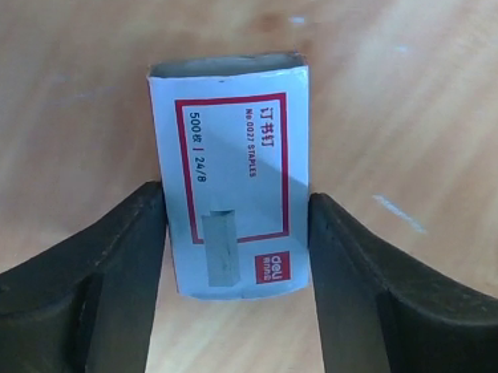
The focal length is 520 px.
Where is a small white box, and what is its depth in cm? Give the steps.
Position in the image: (231, 116)
Endpoints: (162, 182), (307, 173)
Apparent size = sqrt((307 - 162)**2 + (182 - 173)**2) = 145 px
Actual size ~ 3.7 cm
Depth = focal length * actual size / apparent size = 520 * 3.7 / 145 = 13.3 cm
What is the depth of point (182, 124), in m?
0.125
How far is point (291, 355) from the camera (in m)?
0.185
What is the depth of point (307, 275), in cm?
14.9
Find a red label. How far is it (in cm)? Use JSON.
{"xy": [272, 267], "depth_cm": 14.5}
